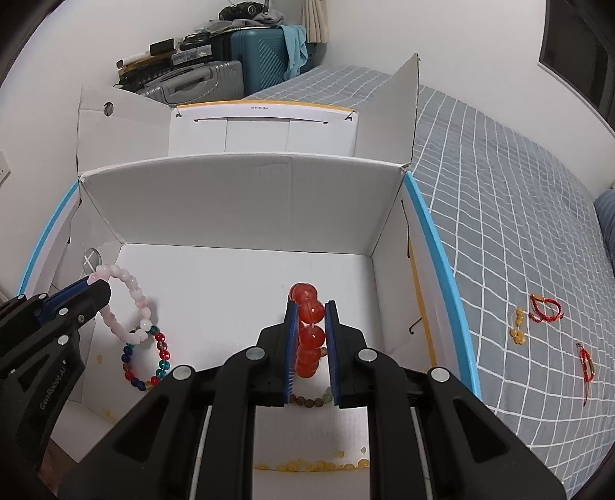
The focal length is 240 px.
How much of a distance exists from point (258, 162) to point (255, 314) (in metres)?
0.134

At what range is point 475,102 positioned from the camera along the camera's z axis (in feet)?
2.268

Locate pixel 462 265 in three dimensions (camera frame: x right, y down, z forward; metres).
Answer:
(0.194, 0.019, 0.265)

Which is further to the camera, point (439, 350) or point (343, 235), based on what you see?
point (343, 235)

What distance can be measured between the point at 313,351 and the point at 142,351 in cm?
18.1

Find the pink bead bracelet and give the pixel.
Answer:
(125, 304)

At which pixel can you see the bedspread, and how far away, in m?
(499, 192), 0.414 m

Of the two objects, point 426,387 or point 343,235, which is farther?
point 343,235

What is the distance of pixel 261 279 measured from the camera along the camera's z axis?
0.233 meters

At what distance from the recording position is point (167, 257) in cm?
23.8

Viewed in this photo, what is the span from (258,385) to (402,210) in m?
0.160

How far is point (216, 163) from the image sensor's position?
16.6cm

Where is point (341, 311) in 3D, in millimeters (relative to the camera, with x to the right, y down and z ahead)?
(26, 58, 219)

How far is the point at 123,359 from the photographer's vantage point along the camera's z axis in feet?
0.512

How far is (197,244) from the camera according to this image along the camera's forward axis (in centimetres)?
24.5

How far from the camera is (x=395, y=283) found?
18.7 cm

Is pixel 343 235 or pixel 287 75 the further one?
pixel 287 75

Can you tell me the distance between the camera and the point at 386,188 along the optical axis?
188mm

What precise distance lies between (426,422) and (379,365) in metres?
0.026
